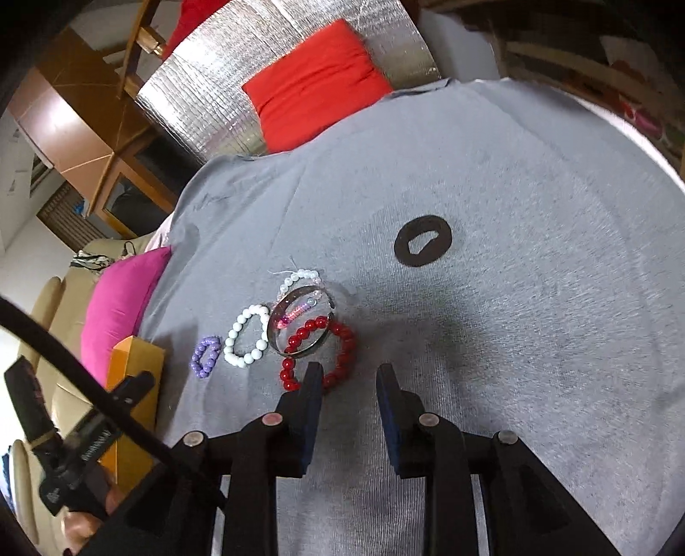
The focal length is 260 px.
Answer this for the image: pixel (x=508, y=494) closer to the camera than pixel (x=157, y=410)? (yes/no) -> yes
Please tell me whether pixel (x=508, y=253) or pixel (x=373, y=180) is farther from the camera. -> pixel (x=373, y=180)
Say the depth of pixel (x=274, y=309). -> 9.3 inches
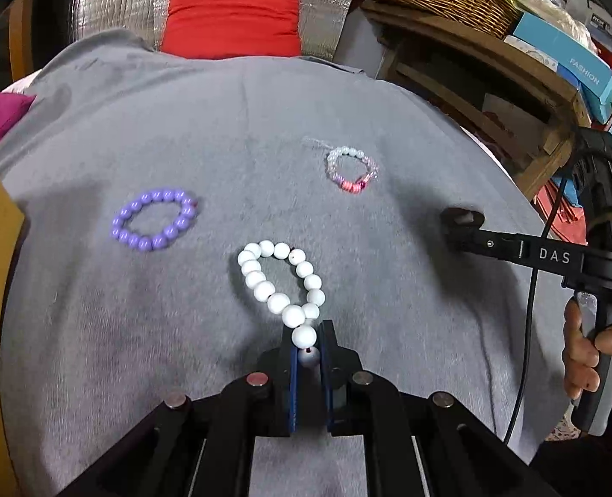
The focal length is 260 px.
Please tell me whether pixel (x=133, y=219) or pixel (x=333, y=404) is farther from the camera. -> pixel (x=133, y=219)
Say the depth of pixel (x=459, y=360). -> 5.3 inches
